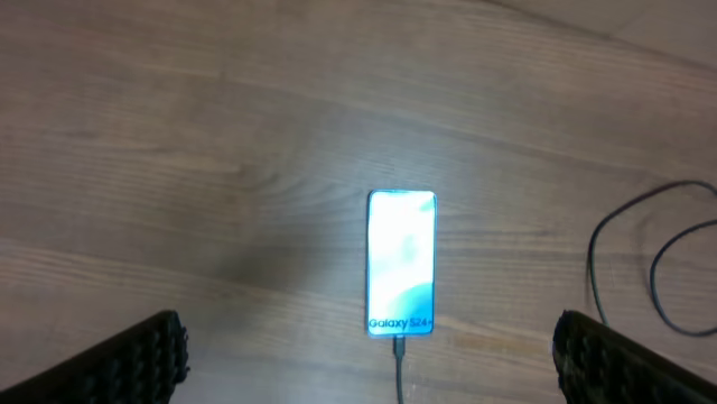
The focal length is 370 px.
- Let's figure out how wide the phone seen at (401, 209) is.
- 7.5 cm
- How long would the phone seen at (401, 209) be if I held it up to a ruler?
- 15.8 cm
